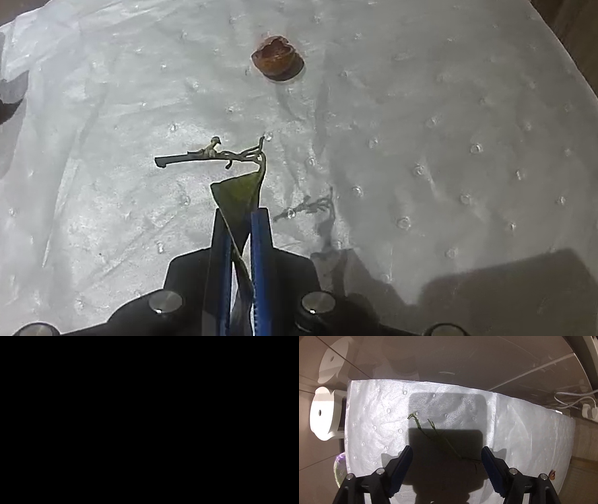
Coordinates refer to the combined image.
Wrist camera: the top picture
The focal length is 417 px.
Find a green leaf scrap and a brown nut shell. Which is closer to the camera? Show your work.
Green leaf scrap: at (238, 201), depth ≈ 13.7 cm
Brown nut shell: at (275, 59), depth ≈ 22.7 cm
Depths: 13.7 < 22.7
Closer: green leaf scrap
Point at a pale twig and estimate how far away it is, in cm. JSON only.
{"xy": [208, 155], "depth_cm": 21.6}
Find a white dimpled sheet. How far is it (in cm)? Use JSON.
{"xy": [376, 52], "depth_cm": 23.0}
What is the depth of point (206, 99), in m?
0.24
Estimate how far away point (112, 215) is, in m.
0.22
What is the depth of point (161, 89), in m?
0.25
